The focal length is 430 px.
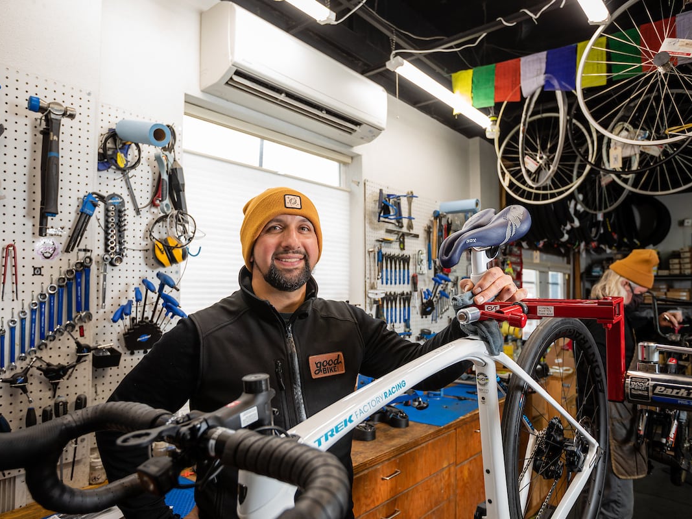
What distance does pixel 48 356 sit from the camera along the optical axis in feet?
5.27

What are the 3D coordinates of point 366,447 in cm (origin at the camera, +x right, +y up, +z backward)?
(9, -83, -188)

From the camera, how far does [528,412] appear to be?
281 cm

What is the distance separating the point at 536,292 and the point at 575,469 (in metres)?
5.55

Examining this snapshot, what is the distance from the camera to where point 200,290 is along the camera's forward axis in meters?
2.42

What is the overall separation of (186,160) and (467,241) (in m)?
1.82

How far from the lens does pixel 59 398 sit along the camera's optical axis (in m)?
1.59

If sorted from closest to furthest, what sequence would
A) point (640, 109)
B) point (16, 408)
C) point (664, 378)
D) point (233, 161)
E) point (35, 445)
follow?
point (35, 445) → point (664, 378) → point (16, 408) → point (233, 161) → point (640, 109)

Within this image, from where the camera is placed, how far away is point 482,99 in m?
3.23

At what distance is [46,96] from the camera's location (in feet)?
5.37

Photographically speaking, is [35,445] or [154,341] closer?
[35,445]

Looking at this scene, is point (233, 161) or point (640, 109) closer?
point (233, 161)

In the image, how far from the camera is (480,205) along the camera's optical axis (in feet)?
15.2

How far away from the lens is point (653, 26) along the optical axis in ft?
8.53

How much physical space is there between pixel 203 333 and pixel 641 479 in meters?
4.25

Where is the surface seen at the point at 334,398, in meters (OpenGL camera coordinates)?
(-0.03, -0.41, -1.27)

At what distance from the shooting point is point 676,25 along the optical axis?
244 centimetres

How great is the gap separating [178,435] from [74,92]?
1767 millimetres

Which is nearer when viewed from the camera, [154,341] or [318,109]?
[154,341]

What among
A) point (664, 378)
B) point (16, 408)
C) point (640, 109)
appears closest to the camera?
point (664, 378)

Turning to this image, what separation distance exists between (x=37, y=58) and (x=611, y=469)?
10.9ft

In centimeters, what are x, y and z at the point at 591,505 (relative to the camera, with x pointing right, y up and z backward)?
(93, -94, -165)

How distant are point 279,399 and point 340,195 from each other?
2.45m
